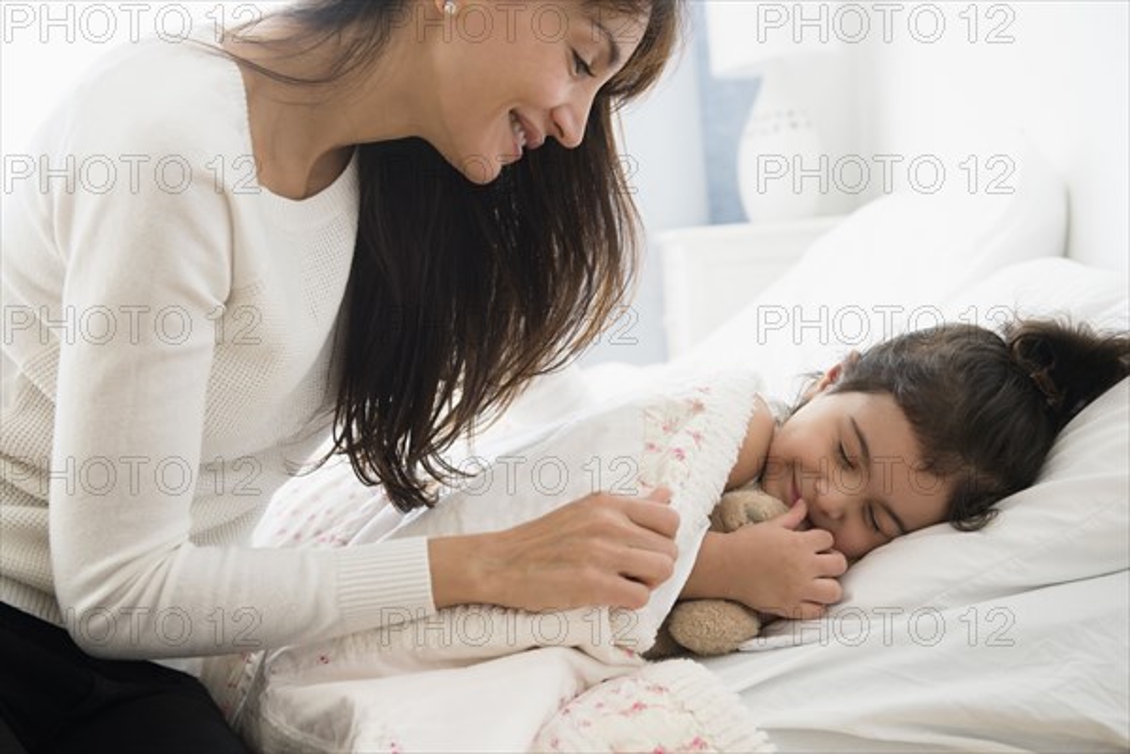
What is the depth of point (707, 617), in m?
1.071
